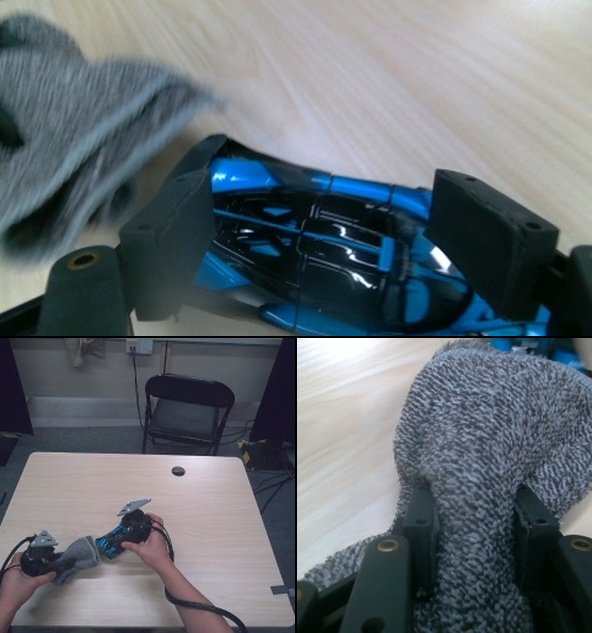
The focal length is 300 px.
Prompt: Find the real distance, not the image one, between the spot at pixel 306,76 and the blue-and-black toy car at 321,245.
Response: approx 12.0 cm

Prompt: Give the depth of the blue-and-black toy car at 321,245 relative to the camera.
Response: Close to 10.5 cm.

Prompt: Can you estimate how far the spot at pixel 154,171 is from the spot at pixel 239,272?
Response: 9.0 cm

Prompt: Depth to the spot at pixel 306,76, please.
Response: 19.1 cm.

Prompt: what is distance of the spot at pixel 111,212 to the camera
Response: Maybe 15.6 cm.

Prompt: Checking: how far is the spot at pixel 95,229 from my camera right now?
Response: Maybe 15.5 cm.

Prompt: Estimate the camera's range to the spot at pixel 239,272.
Response: Somewhere near 11.0 cm.

